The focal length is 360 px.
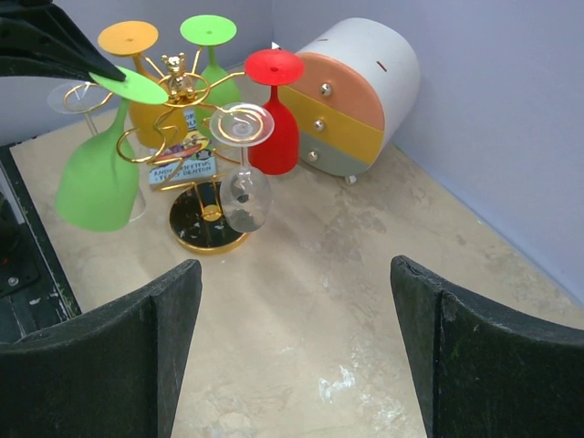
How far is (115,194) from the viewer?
15.53 inches

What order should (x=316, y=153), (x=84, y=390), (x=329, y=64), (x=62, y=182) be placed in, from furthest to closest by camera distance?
(x=316, y=153), (x=329, y=64), (x=62, y=182), (x=84, y=390)

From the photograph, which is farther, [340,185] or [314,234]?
[340,185]

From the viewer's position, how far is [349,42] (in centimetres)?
59.3

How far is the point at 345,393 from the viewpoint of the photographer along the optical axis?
0.532m

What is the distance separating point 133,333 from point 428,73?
2.443 ft

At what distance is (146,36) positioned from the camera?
46.2 cm

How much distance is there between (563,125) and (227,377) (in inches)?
25.36

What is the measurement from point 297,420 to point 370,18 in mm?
757

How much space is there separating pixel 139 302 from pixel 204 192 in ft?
2.011

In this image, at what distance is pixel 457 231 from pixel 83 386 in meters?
0.734

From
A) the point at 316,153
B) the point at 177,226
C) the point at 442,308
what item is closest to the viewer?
the point at 442,308

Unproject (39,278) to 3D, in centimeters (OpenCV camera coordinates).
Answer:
(-43.0, 9.1, 58.8)

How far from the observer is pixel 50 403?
0.061 meters

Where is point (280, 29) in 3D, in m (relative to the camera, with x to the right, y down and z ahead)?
(-0.048, -0.536, 0.982)

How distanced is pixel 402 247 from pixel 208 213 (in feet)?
1.213

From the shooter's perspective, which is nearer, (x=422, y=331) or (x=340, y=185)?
(x=422, y=331)

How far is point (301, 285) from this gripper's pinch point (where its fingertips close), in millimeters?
482

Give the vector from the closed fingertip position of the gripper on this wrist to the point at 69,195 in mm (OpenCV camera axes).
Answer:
(-247, -46, 236)

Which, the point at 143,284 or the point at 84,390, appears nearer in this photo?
the point at 84,390

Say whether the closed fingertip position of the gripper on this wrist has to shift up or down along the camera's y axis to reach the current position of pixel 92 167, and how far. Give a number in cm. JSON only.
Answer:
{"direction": "up", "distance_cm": 7.5}

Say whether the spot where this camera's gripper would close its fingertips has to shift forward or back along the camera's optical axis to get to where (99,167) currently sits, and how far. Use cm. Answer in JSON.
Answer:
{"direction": "forward", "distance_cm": 22.6}

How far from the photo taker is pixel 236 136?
0.379m

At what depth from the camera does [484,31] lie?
0.577 m

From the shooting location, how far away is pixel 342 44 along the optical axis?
588 mm

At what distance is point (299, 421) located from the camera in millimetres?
507

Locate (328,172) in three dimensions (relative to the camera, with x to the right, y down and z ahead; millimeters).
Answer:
(61, -106, 735)
